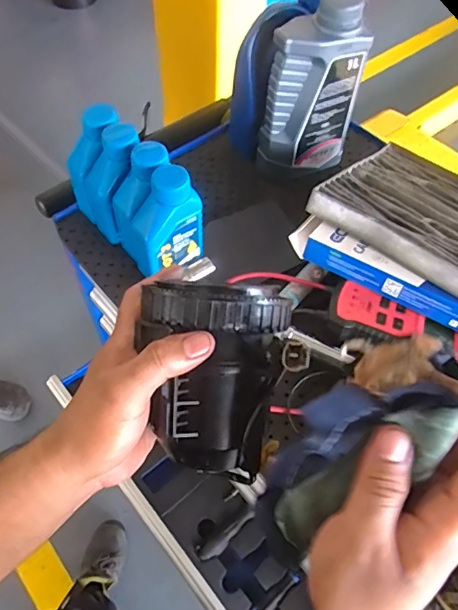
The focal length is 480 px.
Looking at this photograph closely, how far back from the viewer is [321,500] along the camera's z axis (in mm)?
258

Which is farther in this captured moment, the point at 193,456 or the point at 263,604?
the point at 263,604

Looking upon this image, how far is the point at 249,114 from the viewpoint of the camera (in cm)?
68.4

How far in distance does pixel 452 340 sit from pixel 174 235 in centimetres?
32.3

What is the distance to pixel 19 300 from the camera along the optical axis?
1.90 m

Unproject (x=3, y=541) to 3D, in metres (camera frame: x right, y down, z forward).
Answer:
(-0.135, 0.142, 0.278)

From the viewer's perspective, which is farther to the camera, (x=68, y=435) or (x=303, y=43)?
(x=303, y=43)

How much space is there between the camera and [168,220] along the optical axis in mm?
524

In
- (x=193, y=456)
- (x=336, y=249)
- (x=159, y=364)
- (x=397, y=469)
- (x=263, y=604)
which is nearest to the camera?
(x=397, y=469)

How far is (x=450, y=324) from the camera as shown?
520 millimetres

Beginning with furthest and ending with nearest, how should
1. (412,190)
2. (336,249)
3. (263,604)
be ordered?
(263,604), (412,190), (336,249)

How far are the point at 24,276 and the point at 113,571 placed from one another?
1216mm

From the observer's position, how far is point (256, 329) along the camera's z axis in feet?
0.96

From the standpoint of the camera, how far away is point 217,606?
0.65 meters

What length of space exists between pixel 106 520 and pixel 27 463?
1141 millimetres

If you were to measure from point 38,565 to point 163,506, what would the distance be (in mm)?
717

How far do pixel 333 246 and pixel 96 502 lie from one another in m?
1.07

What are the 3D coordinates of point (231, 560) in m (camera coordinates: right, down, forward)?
(0.003, 0.407, 0.755)

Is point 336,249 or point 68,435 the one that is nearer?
point 68,435

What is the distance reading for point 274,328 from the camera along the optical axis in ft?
0.97

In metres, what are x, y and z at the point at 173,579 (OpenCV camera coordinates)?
(-0.145, 0.717, 1.230)

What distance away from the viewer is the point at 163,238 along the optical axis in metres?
0.54

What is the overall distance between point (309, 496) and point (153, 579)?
1174 millimetres
